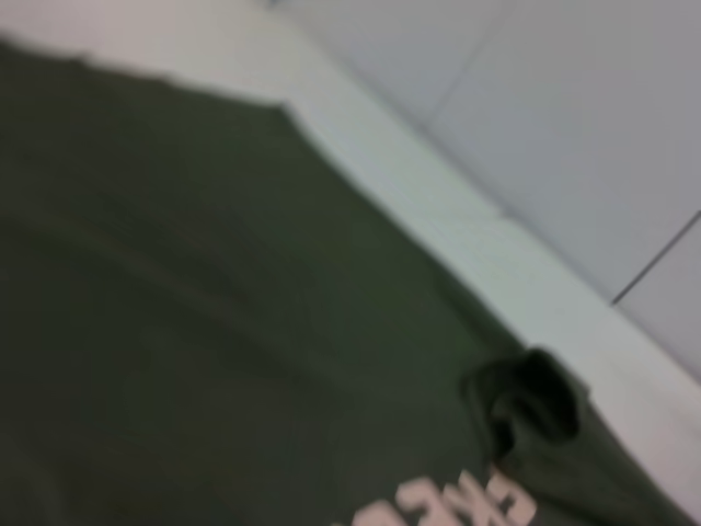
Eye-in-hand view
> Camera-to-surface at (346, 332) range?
46.4 centimetres.
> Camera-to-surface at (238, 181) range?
56.0 centimetres.
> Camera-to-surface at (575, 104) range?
88.8 centimetres.
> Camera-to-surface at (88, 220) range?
40.7 centimetres.
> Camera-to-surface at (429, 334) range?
52.6 centimetres.
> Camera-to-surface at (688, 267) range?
81.9 centimetres.
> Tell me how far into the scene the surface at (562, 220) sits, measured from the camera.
91.0 centimetres.
